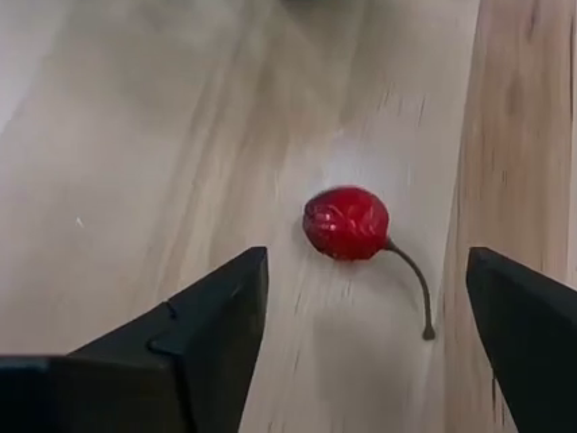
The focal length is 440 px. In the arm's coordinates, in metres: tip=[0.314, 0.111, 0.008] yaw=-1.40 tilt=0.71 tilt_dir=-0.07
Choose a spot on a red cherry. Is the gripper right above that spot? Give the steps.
Red cherry: pixel (345, 221)
Going straight down, the gripper lands at: (357, 283)
Gap right in the image: about -0.007 m
Gap up in the image: about 0.014 m
Image right, in the arm's axes = (cos(yaw), sin(yaw)) = (cos(-1.40), sin(-1.40)) = (0.170, -0.985)
Image up, in the arm's axes = (-sin(yaw), cos(yaw)) = (0.985, 0.170)
Move = gap right * image right + gap up * image up = -0.007 * (0.170, -0.985) + 0.014 * (0.985, 0.170) = (0.013, 0.009) m
New position = tip + move = (0.314, 0.111) + (0.013, 0.009) = (0.327, 0.120) m
Length of the move = sqrt(0.013^2 + 0.009^2) = 0.016 m
Lined up (within 0.02 m)? 0.016 < 0.02, so yes
